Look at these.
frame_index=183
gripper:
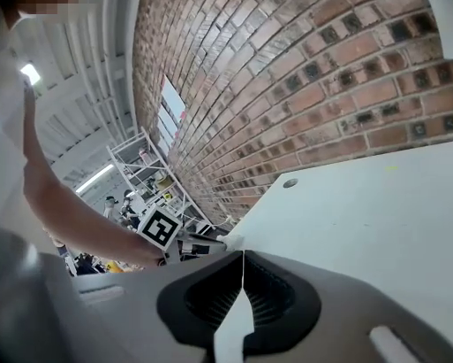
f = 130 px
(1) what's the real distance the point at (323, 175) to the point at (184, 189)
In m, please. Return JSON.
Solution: {"answer_m": 2.023}
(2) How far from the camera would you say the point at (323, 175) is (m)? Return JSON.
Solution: {"answer_m": 0.348}
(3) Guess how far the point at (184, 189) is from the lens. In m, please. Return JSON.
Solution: {"answer_m": 2.114}
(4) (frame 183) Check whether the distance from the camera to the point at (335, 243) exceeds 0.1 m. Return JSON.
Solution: {"answer": true}
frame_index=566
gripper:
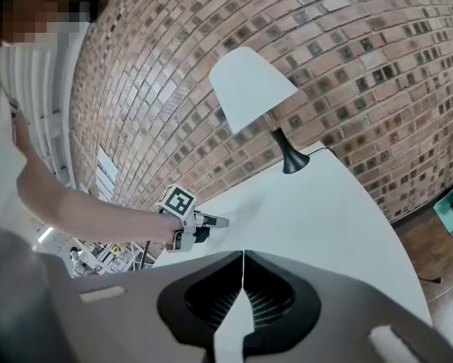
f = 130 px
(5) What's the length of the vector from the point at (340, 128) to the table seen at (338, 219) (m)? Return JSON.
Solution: {"answer_m": 0.399}
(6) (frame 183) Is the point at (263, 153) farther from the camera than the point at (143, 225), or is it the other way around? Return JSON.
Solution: {"answer": "point at (263, 153)"}
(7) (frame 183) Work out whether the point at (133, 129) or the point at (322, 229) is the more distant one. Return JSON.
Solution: {"answer": "point at (133, 129)"}
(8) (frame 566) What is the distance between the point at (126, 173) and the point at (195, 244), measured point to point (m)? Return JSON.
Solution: {"answer_m": 0.890}
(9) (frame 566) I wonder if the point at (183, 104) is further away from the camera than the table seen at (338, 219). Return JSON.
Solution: {"answer": true}
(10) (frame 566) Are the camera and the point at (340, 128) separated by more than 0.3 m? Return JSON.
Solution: {"answer": true}
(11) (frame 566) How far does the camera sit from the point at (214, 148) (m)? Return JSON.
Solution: {"answer_m": 0.593}
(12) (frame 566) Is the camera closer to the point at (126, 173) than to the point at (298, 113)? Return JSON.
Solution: {"answer": false}
